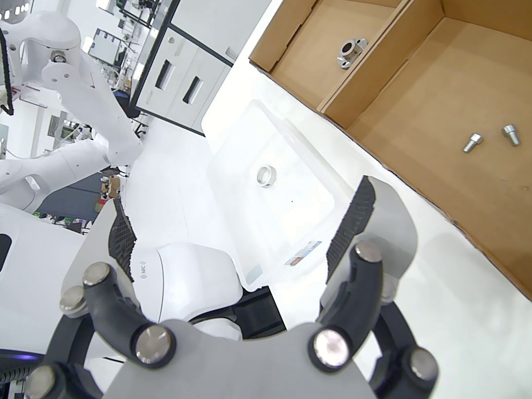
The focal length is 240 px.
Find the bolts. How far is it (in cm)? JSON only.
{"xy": [473, 144], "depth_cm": 23.9}
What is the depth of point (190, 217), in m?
2.572
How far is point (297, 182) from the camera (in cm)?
44.3
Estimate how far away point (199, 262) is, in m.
0.520
